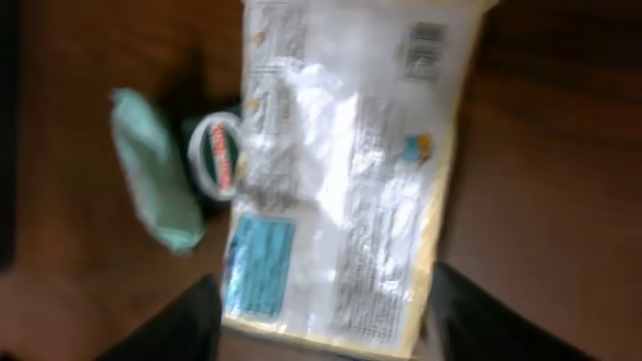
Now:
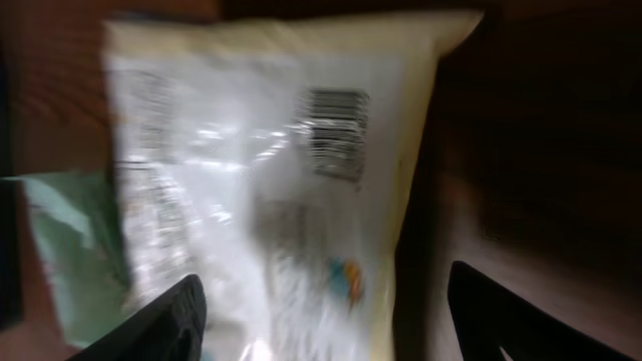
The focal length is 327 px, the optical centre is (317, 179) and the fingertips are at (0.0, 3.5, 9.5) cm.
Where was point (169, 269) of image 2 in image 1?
[276, 152]
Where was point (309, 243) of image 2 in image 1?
[391, 126]
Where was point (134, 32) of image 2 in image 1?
out of view
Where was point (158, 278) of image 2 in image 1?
[266, 159]
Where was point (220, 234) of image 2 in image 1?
[324, 121]
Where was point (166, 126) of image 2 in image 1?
[299, 42]
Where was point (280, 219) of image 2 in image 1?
[374, 109]
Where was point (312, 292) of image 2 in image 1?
[388, 162]
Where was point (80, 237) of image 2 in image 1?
[156, 152]
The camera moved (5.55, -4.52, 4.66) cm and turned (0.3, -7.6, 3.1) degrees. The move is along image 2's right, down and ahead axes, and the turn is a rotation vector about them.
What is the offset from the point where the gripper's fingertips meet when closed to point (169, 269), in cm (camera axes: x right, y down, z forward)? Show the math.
Same point in image 1: (276, 152)
Lens distortion: small
With the camera's turn undone = (276, 152) rotated by (-0.3, 7.6, -3.1) degrees = (318, 155)
Shift in x = 318 - 169 = 149 px
Pixels from centre = 318 - 317 = 1 px
Depth = (focal length * move right - pixels from centre * move ahead) / shift = (327 * 5.55 - 1 * 4.66) / 149 = (1814.85 - 4.66) / 149 = 1810.19 / 149 = 12.1 cm
Right of the camera = (x - centre x) * depth / focal length = (169 - 317) * 12.1 / 327 = -5.5 cm
Down from the camera = (y - centre y) * depth / focal length = (269 - 179) * 12.1 / 327 = 3.3 cm
From the fingertips = (right, down, depth) - fingertips = (-5.5, 3.3, 12.1) - (0.0, 3.5, 9.5) = (-5.5, -0.2, 2.6) cm
Between the fingers? no
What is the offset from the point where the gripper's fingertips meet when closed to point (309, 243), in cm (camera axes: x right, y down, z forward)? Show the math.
Same point in image 1: (391, 126)
Lens distortion: small
With the camera's turn undone = (391, 126) rotated by (-0.3, 7.6, -3.1) degrees = (435, 120)
Shift in x = 435 - 309 = 126 px
Pixels from centre = 435 - 317 = 118 px
Depth = (focal length * move right - pixels from centre * move ahead) / shift = (327 * 5.55 - 118 * 4.66) / 126 = (1814.85 - 549.88) / 126 = 1264.97 / 126 = 10.0 cm
Right of the camera = (x - centre x) * depth / focal length = (309 - 317) * 10.0 / 327 = -0.2 cm
Down from the camera = (y - centre y) * depth / focal length = (243 - 179) * 10.0 / 327 = 2.0 cm
From the fingertips = (right, down, depth) - fingertips = (-0.2, 2.0, 10.0) - (0.0, 3.5, 9.5) = (-0.2, -1.5, 0.5) cm
Between the fingers? maybe
